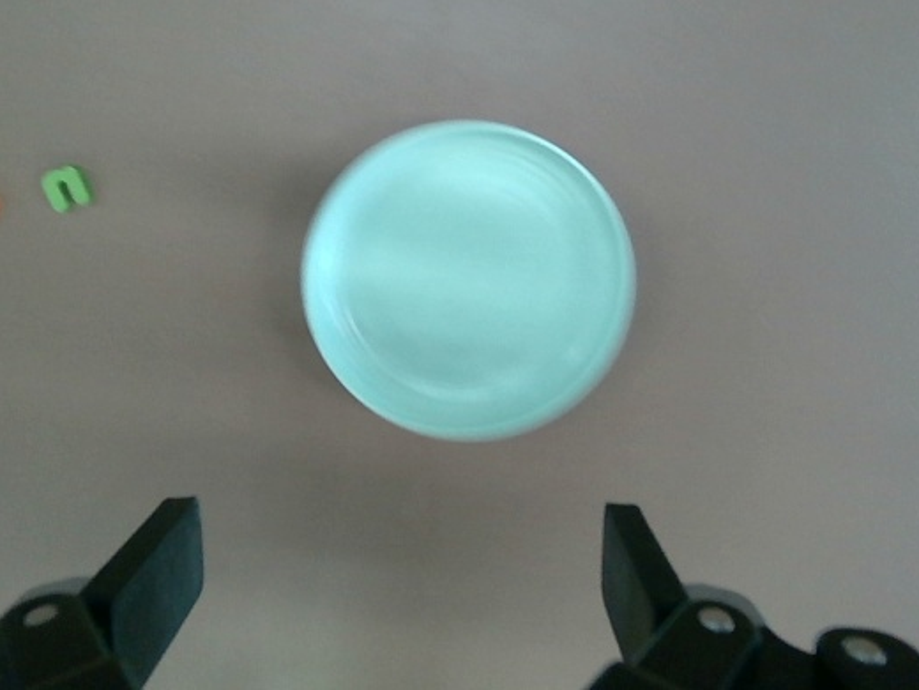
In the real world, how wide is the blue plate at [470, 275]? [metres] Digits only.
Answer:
0.203
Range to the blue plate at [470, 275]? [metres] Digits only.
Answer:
0.434
